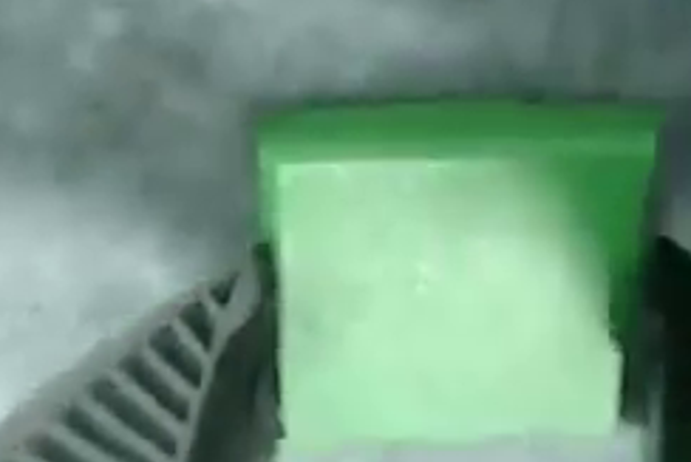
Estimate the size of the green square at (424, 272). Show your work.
Actual size ≈ 3.3 cm
Endpoints: (279, 280), (638, 262)
Size in the image = sqrt((638 - 279)^2 + (280 - 262)^2) = 359 px
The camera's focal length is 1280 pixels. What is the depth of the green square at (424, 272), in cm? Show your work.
Depth = focal length * actual size / size in the image = 1280 * 3.3 / 359 = 11.8 cm
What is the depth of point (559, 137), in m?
0.110
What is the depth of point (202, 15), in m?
0.106
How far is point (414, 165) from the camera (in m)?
0.109
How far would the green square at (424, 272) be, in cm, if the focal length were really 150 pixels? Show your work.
Depth = focal length * actual size / size in the image = 150 * 3.3 / 359 = 1.4 cm
